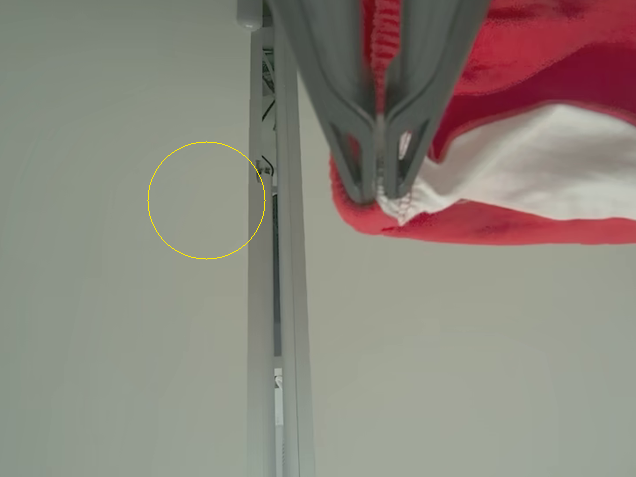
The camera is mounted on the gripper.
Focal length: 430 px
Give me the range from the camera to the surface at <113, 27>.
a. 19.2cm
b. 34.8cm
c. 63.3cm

c.

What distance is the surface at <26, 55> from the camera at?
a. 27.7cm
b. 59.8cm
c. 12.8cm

b.

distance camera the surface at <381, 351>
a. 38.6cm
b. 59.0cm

b.

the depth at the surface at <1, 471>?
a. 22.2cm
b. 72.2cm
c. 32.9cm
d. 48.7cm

d.

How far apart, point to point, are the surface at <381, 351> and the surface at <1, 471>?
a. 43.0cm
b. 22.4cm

a.

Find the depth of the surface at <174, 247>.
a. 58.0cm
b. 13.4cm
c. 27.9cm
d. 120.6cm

a.

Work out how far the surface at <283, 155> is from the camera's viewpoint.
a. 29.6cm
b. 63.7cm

b.

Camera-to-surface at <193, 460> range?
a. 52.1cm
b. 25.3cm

a.

